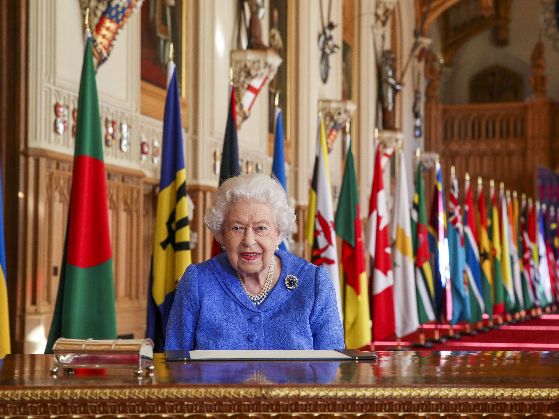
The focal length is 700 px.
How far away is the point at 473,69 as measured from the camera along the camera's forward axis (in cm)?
2080

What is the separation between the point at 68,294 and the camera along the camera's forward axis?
372 cm

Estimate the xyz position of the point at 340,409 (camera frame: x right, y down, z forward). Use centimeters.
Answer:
(14, 47, 165)

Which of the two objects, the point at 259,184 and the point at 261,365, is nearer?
the point at 261,365

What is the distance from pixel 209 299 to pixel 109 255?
1.52 metres

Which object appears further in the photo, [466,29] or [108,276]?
[466,29]

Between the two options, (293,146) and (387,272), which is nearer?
(387,272)

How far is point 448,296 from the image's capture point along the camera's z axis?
9561mm

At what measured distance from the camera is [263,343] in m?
2.46

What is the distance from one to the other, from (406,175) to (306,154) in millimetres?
7517

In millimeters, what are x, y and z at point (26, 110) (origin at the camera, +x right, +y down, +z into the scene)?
(-1734, -680, 4828)

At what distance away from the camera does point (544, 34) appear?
20122 mm

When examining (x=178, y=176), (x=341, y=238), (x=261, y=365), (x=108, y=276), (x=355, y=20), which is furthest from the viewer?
(x=355, y=20)

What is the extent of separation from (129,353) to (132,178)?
4.38 m

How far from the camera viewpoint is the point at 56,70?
4998mm

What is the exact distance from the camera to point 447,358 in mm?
2116

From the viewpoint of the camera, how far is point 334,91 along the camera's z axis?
12412 mm

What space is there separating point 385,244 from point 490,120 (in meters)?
12.1

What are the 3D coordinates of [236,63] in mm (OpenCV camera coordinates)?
(-497, -1685, 8084)

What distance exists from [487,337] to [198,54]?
21.0 ft

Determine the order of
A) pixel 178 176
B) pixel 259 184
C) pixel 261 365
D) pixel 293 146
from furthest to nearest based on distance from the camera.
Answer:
pixel 293 146
pixel 178 176
pixel 259 184
pixel 261 365

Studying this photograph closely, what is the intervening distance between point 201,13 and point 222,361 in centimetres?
600

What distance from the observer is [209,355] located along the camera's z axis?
2.08 metres
